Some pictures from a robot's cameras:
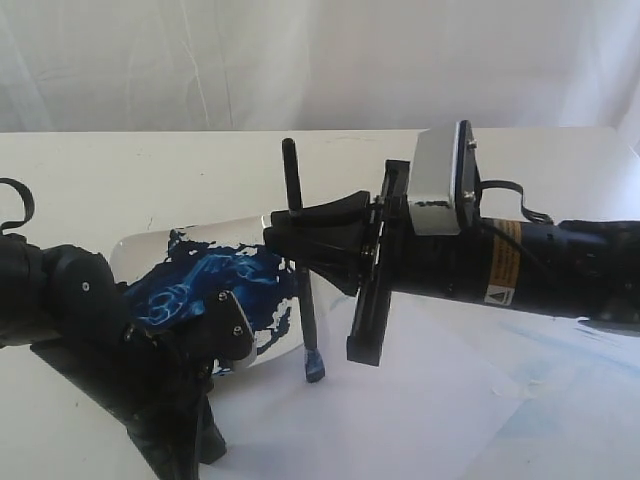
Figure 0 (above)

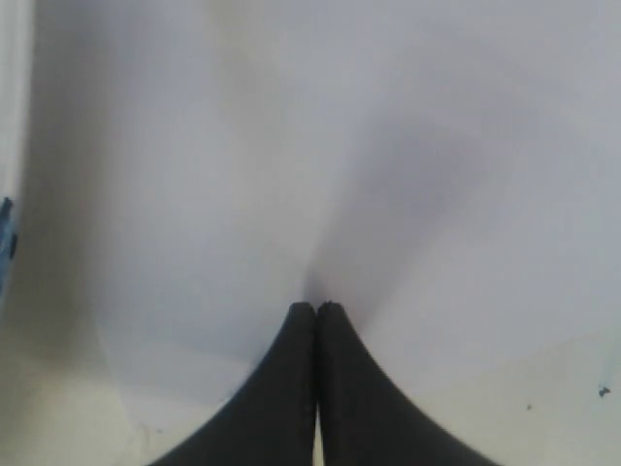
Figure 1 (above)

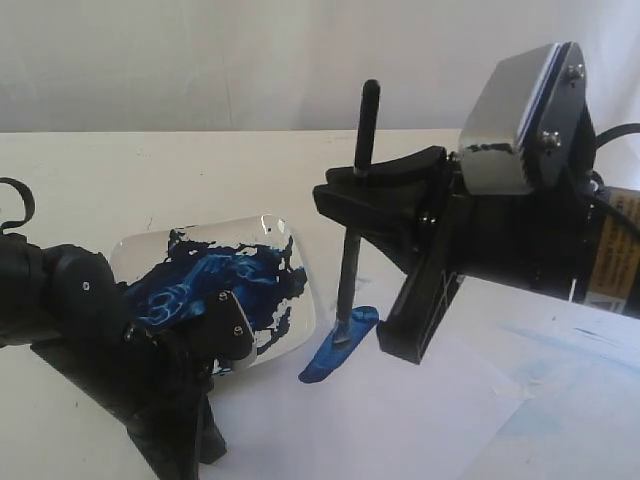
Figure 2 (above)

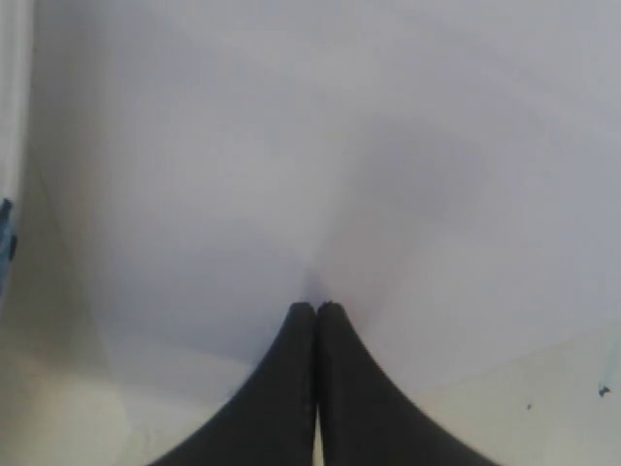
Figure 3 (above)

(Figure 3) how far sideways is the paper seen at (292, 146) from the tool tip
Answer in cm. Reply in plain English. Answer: Estimate: 0.6 cm left.
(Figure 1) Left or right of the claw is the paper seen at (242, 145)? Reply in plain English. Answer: Left.
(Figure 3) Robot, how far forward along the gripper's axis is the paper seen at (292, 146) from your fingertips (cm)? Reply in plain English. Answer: 1.9 cm or so.
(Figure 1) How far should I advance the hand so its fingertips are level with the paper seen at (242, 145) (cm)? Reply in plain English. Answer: Approximately 1.7 cm.
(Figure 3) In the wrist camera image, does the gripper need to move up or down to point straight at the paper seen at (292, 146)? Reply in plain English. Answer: Should be up.
